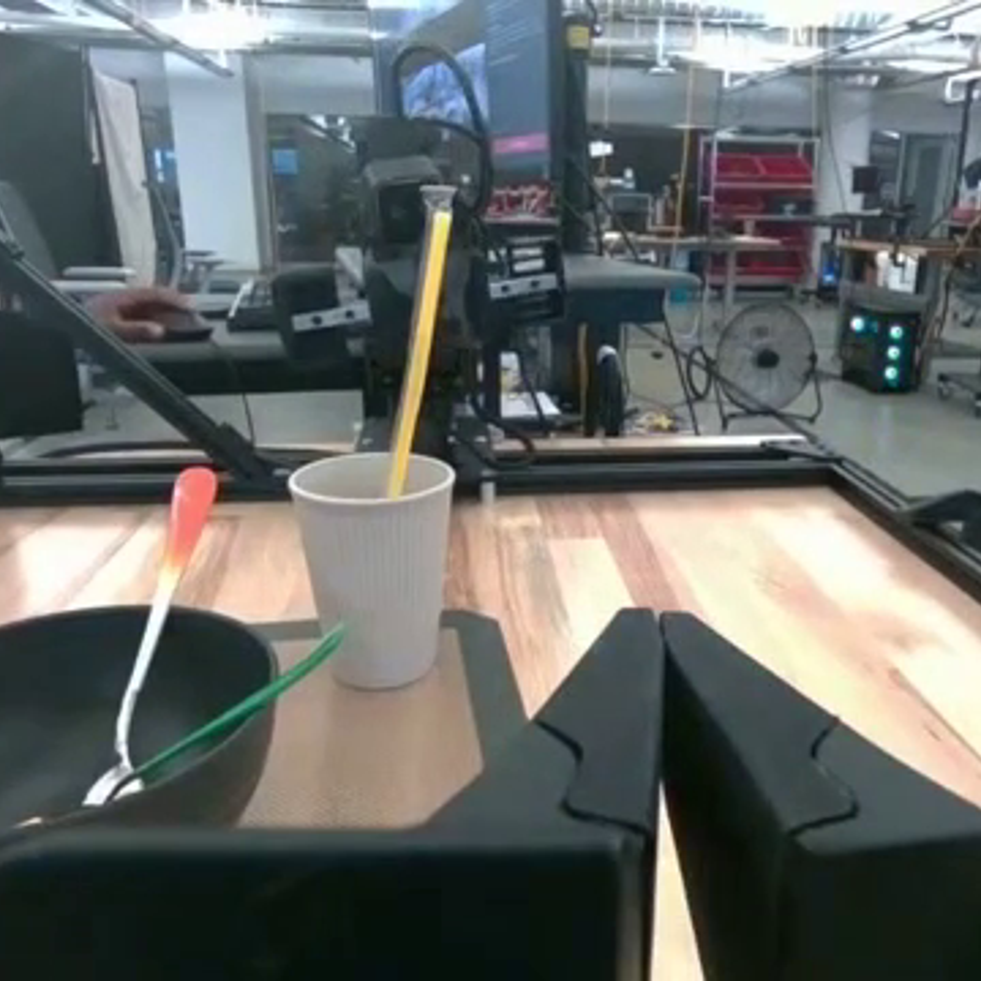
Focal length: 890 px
<question>Judging by the image, how wide do you think the cup near (374, 540) is?</question>
<answer>6.5 cm</answer>
<question>Find the distance between the cup near (374, 540) and the camera.</question>
<answer>41.9 cm</answer>
<question>Tell me the actual length of the cup near (374, 540).</question>
<answer>12.3 cm</answer>
